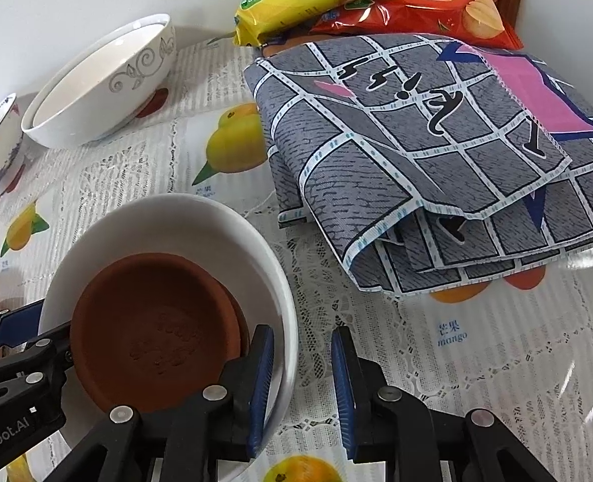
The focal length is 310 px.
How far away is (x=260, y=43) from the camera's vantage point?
0.870 feet

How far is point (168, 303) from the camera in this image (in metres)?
0.119

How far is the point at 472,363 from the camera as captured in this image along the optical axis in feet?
0.409

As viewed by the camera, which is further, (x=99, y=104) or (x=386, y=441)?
(x=99, y=104)

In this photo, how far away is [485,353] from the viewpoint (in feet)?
0.412

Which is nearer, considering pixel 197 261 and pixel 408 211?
pixel 408 211

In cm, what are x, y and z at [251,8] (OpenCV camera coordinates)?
(-4.3, -22.0, 22.8)

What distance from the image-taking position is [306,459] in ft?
0.388

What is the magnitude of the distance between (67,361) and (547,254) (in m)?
0.246

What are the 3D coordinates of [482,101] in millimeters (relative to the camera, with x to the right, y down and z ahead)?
(121, -94, 161)

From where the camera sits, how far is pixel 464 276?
0.133m

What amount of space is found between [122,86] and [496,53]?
0.307m

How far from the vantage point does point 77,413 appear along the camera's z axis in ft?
0.304

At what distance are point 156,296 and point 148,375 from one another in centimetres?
3.3

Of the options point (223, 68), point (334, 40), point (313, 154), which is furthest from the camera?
point (223, 68)

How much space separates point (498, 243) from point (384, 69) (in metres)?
0.127

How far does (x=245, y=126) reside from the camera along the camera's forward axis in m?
0.213
